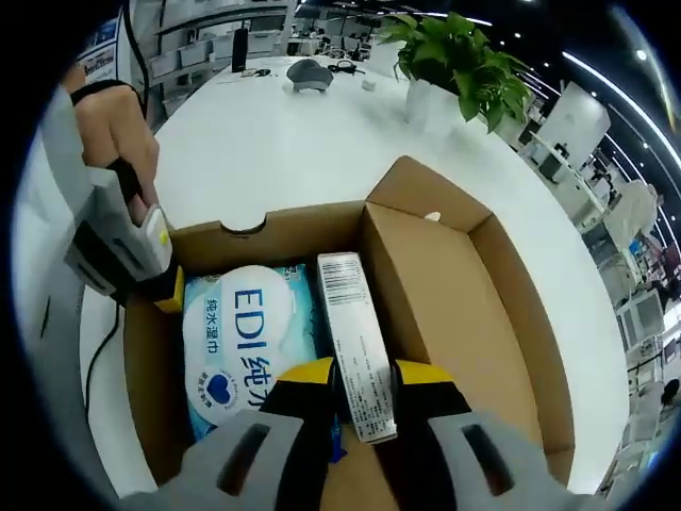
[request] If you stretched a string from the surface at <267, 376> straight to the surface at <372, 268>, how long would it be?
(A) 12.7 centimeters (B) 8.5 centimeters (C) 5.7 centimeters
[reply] (B) 8.5 centimeters
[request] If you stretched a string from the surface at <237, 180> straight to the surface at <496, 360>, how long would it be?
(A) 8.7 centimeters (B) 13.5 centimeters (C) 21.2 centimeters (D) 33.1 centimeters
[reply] (D) 33.1 centimeters
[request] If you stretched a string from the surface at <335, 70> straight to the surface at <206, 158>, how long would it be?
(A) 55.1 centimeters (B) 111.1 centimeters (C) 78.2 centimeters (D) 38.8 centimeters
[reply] (C) 78.2 centimeters
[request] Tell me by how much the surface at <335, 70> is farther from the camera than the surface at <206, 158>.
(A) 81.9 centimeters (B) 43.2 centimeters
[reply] (B) 43.2 centimeters
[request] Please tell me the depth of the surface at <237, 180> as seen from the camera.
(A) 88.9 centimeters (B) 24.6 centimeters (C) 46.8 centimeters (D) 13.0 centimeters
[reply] (B) 24.6 centimeters
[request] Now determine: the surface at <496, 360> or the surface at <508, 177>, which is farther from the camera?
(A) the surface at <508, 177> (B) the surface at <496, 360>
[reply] (A) the surface at <508, 177>
